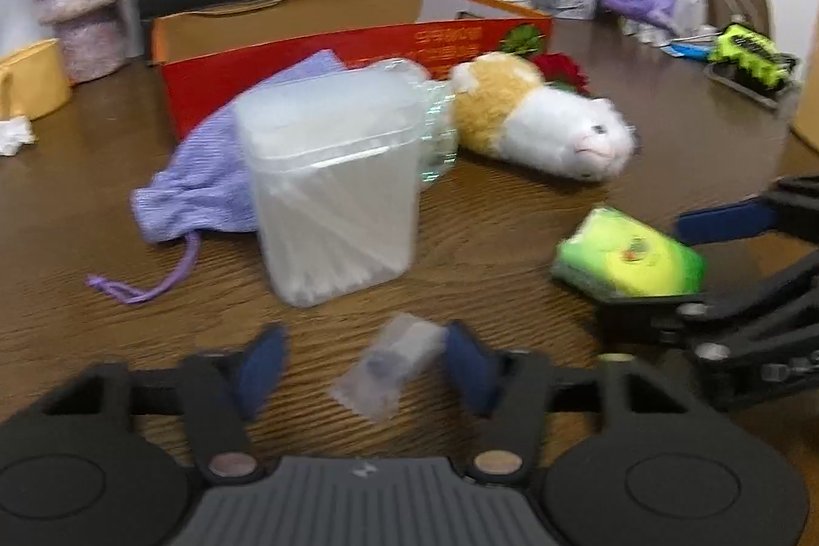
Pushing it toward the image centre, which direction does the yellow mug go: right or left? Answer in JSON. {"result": "right"}
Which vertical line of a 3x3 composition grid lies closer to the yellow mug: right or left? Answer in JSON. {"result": "left"}
